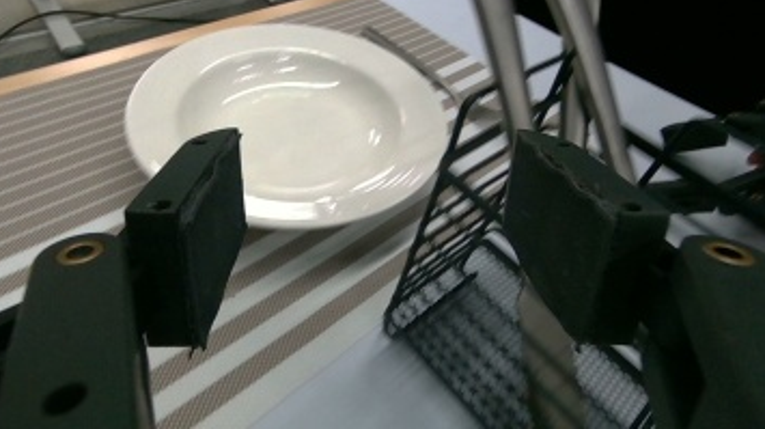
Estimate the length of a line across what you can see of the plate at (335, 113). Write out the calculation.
True size ≈ 20.4 cm
Opposite edges: (126, 126), (444, 126)
Size in pixels = 444 − 126 = 318 px
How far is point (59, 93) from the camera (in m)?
0.352
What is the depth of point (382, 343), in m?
0.244
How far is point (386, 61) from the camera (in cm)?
37.0
